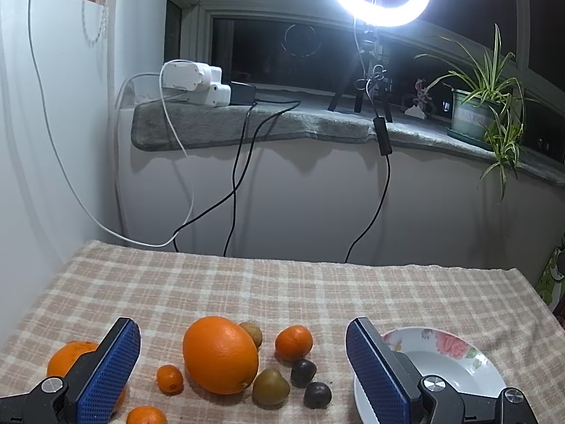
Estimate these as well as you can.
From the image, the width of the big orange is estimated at 6.5 cm.
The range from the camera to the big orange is 24.0 cm.
